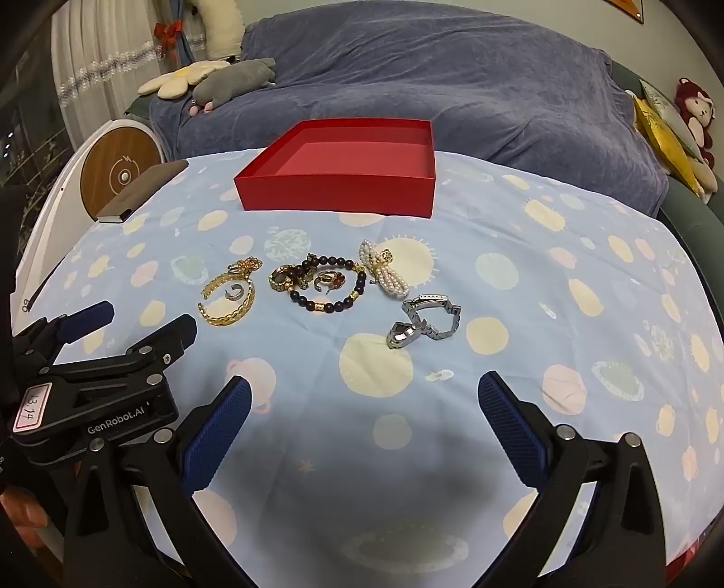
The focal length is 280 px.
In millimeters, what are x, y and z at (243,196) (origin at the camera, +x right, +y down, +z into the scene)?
(-151, -124, 316)

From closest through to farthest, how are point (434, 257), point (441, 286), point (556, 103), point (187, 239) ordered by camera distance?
point (441, 286) < point (434, 257) < point (187, 239) < point (556, 103)

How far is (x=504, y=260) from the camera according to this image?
255 mm

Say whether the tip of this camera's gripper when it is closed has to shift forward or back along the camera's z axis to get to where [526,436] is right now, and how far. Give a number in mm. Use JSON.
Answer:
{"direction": "back", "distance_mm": 62}

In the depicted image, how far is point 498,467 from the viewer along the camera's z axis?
13.7 cm

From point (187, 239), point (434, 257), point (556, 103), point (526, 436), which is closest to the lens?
point (526, 436)

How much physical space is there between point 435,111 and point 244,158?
59.8 cm

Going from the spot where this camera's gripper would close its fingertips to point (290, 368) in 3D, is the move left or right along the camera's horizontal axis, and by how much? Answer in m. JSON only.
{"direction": "left", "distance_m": 0.054}

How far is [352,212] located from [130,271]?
306mm

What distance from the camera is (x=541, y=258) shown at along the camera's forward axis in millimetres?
255

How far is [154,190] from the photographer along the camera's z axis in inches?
16.66

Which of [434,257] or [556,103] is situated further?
[556,103]

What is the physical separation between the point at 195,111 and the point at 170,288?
1195mm

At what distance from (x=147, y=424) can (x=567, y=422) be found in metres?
0.255

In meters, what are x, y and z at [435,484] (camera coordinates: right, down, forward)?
(0.045, 0.116, 0.137)

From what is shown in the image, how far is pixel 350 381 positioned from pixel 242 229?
227 mm

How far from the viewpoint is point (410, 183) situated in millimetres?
270

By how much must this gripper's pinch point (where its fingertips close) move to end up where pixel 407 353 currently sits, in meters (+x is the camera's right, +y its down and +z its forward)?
(0.032, 0.007, 0.068)

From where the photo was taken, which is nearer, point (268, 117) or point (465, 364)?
point (465, 364)

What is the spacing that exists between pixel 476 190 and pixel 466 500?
35.1cm

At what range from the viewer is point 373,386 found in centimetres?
18.3

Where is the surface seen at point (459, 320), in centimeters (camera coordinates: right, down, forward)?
(7.7, 2.1, 21.1)

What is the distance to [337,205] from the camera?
0.308 meters

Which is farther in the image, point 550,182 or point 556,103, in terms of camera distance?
point 556,103

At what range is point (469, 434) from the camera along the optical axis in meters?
0.155

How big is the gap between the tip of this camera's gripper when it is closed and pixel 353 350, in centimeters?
7.3

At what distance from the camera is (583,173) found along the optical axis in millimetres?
643
